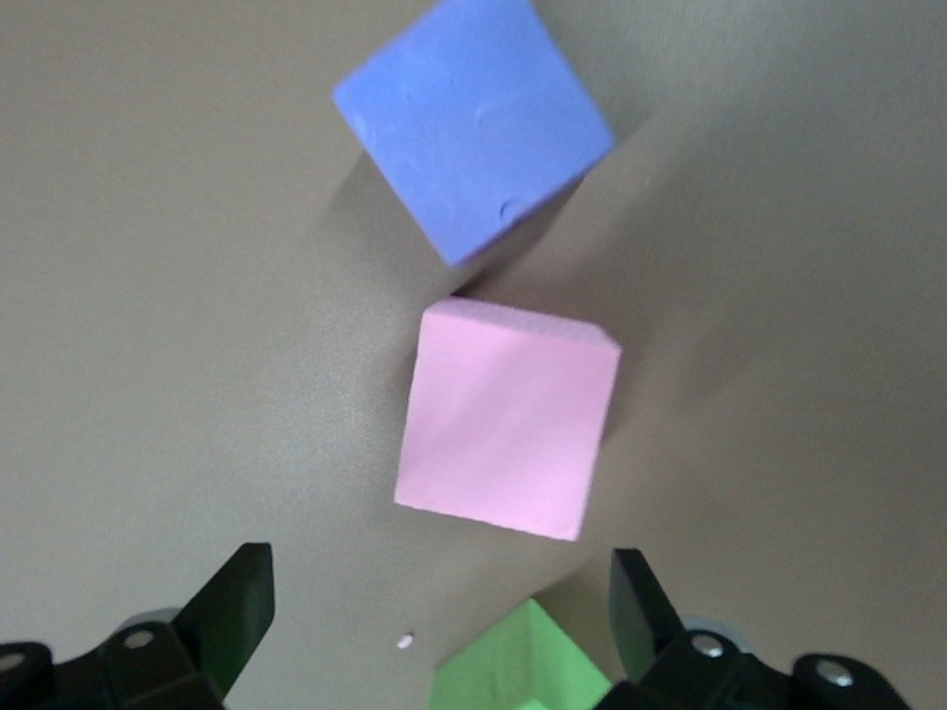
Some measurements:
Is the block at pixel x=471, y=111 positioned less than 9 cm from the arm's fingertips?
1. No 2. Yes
1
